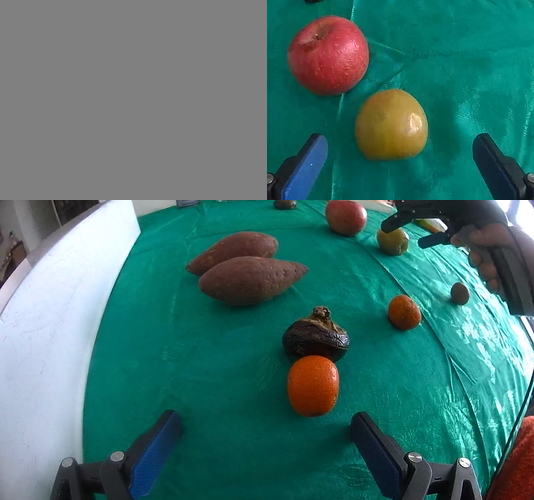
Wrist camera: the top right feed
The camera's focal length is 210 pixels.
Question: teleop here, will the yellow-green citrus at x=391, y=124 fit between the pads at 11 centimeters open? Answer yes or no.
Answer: yes

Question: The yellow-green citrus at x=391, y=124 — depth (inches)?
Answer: 4.8 inches

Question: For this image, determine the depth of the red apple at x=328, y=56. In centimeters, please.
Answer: 14.2 centimeters

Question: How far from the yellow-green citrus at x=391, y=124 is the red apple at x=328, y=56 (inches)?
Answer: 2.6 inches

